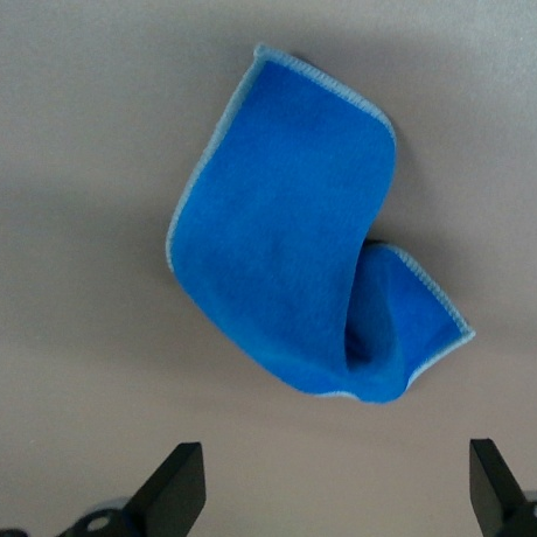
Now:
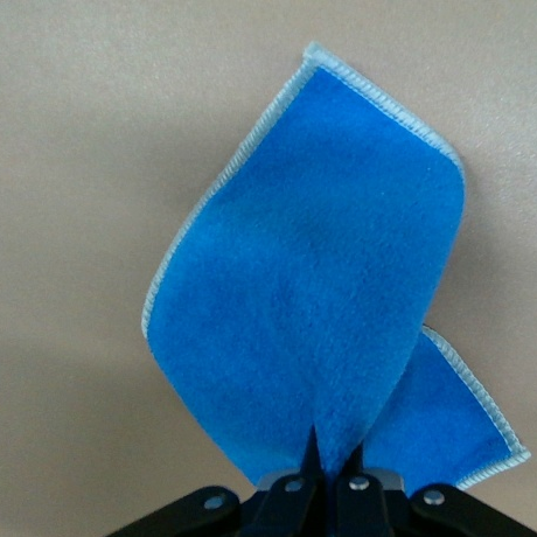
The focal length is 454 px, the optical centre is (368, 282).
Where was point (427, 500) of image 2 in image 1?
on the gripper
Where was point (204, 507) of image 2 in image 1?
on the gripper
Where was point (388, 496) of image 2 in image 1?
on the gripper
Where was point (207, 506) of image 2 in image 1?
on the gripper
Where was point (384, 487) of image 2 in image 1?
on the gripper
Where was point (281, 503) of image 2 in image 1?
on the gripper
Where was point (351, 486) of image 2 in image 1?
on the gripper
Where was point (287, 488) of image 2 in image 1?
on the gripper
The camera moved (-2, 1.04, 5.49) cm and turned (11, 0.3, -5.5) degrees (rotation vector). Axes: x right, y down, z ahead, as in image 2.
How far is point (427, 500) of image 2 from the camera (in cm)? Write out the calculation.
In image 1: it moves with the camera, so can't triangulate
Estimated depth ≈ 10.8 cm
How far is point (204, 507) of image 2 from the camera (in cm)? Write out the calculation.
In image 1: it moves with the camera, so can't triangulate
Estimated depth ≈ 10.6 cm
